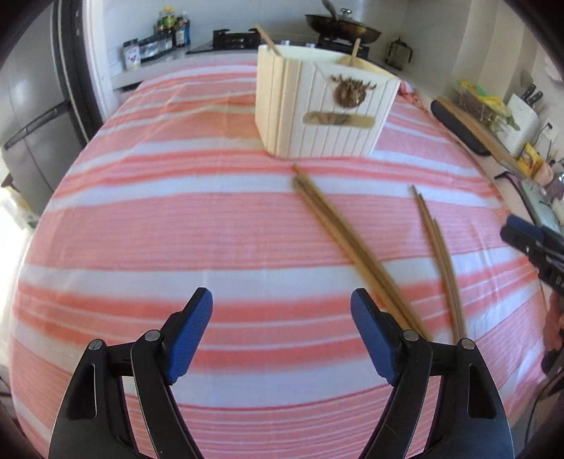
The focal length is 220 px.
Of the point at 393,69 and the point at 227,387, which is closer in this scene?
the point at 227,387

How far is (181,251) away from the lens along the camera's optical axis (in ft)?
0.56

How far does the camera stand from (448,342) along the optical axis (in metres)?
0.14

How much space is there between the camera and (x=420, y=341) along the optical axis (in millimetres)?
65

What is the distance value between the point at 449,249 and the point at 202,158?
0.32m

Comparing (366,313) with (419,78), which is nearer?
(366,313)

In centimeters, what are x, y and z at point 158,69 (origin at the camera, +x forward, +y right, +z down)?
(43.2, -36.1, -48.7)

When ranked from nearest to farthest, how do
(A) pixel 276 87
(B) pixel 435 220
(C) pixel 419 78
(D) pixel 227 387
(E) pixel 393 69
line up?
(D) pixel 227 387 < (A) pixel 276 87 < (B) pixel 435 220 < (C) pixel 419 78 < (E) pixel 393 69

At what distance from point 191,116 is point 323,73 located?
233 millimetres

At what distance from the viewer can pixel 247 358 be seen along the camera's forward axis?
5.16 inches

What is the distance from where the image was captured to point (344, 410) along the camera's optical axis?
11.1 centimetres

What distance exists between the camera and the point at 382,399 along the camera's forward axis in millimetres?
115

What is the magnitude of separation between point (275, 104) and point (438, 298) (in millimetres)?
257

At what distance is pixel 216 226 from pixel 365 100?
0.21 m

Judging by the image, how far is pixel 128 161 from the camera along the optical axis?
0.750ft

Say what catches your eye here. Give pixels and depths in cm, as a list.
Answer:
- table (176, 229): 18.2 cm
- cream ribbed utensil holder (324, 102): 19.5 cm

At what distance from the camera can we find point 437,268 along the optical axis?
18.6 cm

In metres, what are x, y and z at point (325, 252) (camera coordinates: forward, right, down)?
(0.185, 0.039, 0.017)
